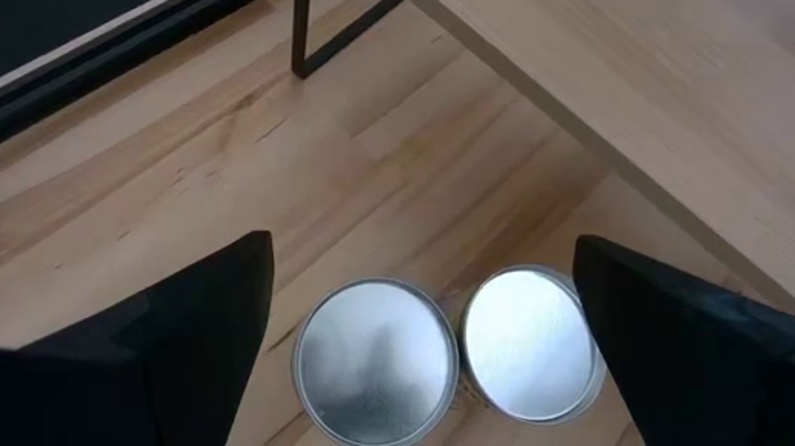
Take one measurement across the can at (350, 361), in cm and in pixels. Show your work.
Physical size: about 6.9 cm
Edges: (292, 361), (457, 361)
Size in pixels = 457 - 292 = 165 px
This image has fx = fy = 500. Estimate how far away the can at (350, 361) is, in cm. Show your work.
Distance = focal length * physical size / size in pixels = 500 * 6.9 / 165 = 20.9 cm
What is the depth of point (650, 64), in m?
0.224
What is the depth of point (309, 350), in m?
0.202
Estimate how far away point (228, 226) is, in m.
0.308
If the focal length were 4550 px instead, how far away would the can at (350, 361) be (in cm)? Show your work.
Distance = focal length * physical size / size in pixels = 4550 * 6.9 / 165 = 190.3 cm
